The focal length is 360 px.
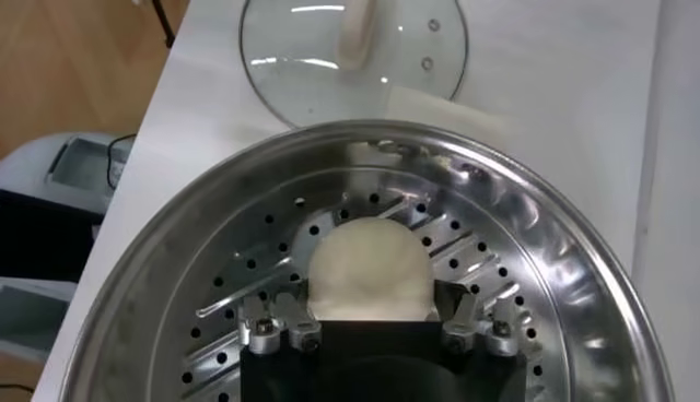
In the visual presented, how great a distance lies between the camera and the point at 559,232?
0.203m

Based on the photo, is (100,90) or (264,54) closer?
(264,54)

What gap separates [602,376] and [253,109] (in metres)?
0.405

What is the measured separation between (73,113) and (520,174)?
1.449 metres

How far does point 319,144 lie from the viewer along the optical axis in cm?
21.2

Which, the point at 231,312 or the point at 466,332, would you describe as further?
the point at 231,312

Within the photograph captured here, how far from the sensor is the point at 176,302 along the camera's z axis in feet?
0.783

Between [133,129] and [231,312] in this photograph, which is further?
[133,129]

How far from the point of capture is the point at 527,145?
1.427ft

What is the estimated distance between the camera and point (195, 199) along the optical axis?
7.59 inches

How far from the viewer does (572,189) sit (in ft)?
1.406

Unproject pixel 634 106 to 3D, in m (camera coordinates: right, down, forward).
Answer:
(0.359, -0.123, 0.454)

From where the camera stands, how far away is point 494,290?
25.4 cm

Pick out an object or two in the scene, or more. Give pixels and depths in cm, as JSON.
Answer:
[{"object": "perforated tray", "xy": [253, 284], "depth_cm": 25.1}]

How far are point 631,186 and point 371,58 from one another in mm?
356

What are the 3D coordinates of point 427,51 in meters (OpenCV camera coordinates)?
(0.092, -0.190, 0.449)

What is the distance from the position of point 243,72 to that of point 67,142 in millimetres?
789

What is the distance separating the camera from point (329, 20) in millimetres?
451
